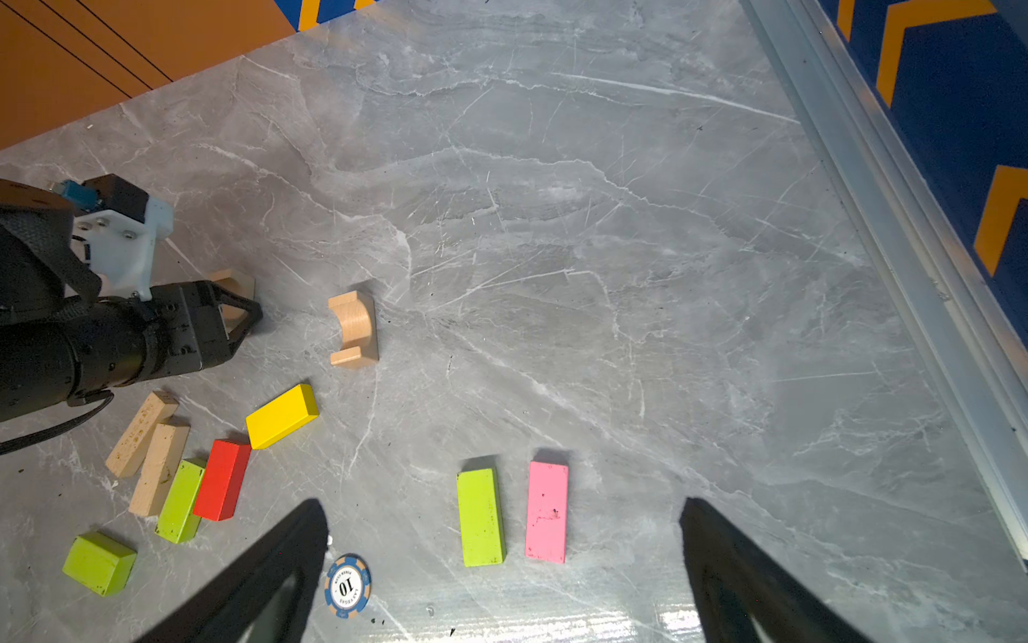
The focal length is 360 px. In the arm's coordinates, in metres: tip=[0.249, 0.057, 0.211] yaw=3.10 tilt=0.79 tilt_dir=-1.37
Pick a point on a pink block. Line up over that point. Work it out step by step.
Pink block: pixel (547, 476)
Spot straight below the gripper: (557, 457)
Error right in the picture ≈ -0.007 m
Error up in the picture ≈ -0.011 m
Picture right, in the arm's axes = (cos(yaw), sin(yaw)) = (cos(3.10), sin(3.10)) = (-0.999, 0.042)
Picture up, in the arm's axes = (-sin(yaw), cos(yaw)) = (-0.042, -0.999)
Move = error right × picture right + error up × picture up = -0.007 × (-0.999, 0.042) + (-0.011) × (-0.042, -0.999) = (0.007, 0.011) m
New position = tip + move = (0.249, 0.057) + (0.007, 0.011) = (0.256, 0.068) m
Length of the move = √(0.007² + 0.011²) = 0.013 m
Lined up already (within 0.02 m)? 0.013 < 0.02, so yes
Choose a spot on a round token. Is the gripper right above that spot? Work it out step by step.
Round token: pixel (348, 579)
Spot straight below the gripper: (557, 457)
Error right in the picture ≈ -0.169 m
Error up in the picture ≈ -0.088 m
Picture right, in the arm's axes = (cos(yaw), sin(yaw)) = (cos(3.10), sin(3.10)) = (-0.999, 0.042)
Picture up, in the arm's axes = (-sin(yaw), cos(yaw)) = (-0.042, -0.999)
Move = error right × picture right + error up × picture up = -0.169 × (-0.999, 0.042) + (-0.088) × (-0.042, -0.999) = (0.173, 0.081) m
New position = tip + move = (0.249, 0.057) + (0.173, 0.081) = (0.422, 0.138) m
Length of the move = √(0.173² + 0.081²) = 0.191 m
Lined up (within 0.02 m)? 0.191 ≥ 0.02, so no
